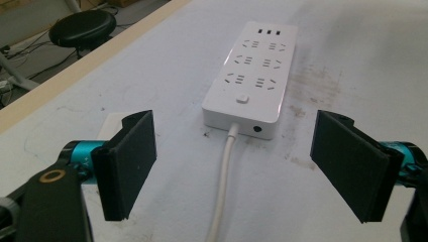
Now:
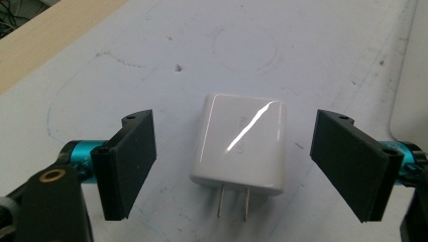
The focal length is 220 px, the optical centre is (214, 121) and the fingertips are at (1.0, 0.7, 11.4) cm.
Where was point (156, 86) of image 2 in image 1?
[89, 119]
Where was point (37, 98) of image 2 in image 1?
[20, 134]
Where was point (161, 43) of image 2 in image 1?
[94, 98]
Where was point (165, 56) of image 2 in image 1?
[96, 104]
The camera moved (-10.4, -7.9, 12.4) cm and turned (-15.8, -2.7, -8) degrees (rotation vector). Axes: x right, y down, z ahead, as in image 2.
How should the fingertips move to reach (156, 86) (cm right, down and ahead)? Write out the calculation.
Same point in image 1: (89, 119)
Lens distortion: small
Corrected for the turn = (89, 119) rotated by (15.8, 2.7, 8) degrees = (102, 40)
Shift in x = 102 - 156 = -54 px
Pixels from centre = 102 - 214 = -112 px
Depth = (focal length * move right - pixels from centre * move ahead) / shift = (220 * (-10.4) - (-112) * 12.4) / (-54) = (-2288 - (-1388.8)) / (-54) = -899.2 / (-54) = 16.7 cm
Right of the camera = (x - centre x) * depth / focal length = (156 - 214) * 16.7 / 220 = -4.4 cm
Down from the camera = (y - centre y) * depth / focal length = (86 - 121) * 16.7 / 220 = -2.7 cm
Offset = (right, down, depth) - fingertips = (-4.4, -2.7, 16.7) - (1.0, 0.7, 11.4) = (-5.4, -3.4, 5.3) cm
Is that point where the fingertips would close? no
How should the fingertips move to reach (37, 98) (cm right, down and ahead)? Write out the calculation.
Same point in image 1: (20, 134)
Lens distortion: small
Corrected for the turn = (20, 134) rotated by (15.8, 2.7, 8) degrees = (35, 47)
Shift in y = 47 - 98 = -51 px
Pixels from centre = 47 - 121 = -74 px
Depth = (focal length * move down - pixels from centre * move ahead) / shift = (220 * (-7.9) - (-74) * 12.4) / (-51) = (-1738 - (-917.6)) / (-51) = -820.4 / (-51) = 16.1 cm
Right of the camera = (x - centre x) * depth / focal length = (37 - 214) * 16.1 / 220 = -13.0 cm
Down from the camera = (y - centre y) * depth / focal length = (98 - 121) * 16.1 / 220 = -1.7 cm
Offset = (right, down, depth) - fingertips = (-13.0, -1.7, 16.1) - (1.0, 0.7, 11.4) = (-14.0, -2.4, 4.7) cm
Is that point where the fingertips would close? no
